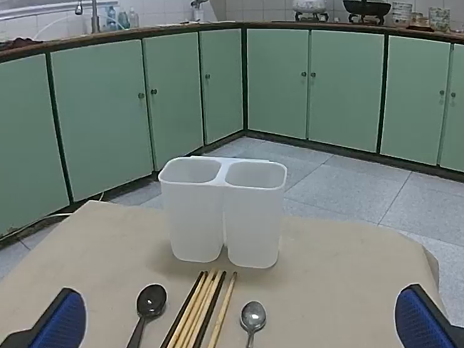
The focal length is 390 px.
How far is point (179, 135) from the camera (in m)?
2.102
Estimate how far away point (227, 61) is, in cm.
233.3
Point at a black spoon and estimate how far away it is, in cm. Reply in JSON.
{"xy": [151, 301], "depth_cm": 41.4}
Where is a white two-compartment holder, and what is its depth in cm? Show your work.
Location: (217, 200)
Endpoints: (163, 204), (281, 216)
Size in pixels = sqrt((281 - 163)^2 + (216 - 204)^2) = 119 px
True size: about 14.4 cm
Depth = focal length * true size / size in pixels = 390 * 14.4 / 119 = 47.2 cm
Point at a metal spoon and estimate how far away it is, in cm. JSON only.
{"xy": [252, 316], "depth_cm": 40.2}
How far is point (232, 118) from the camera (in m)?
2.516
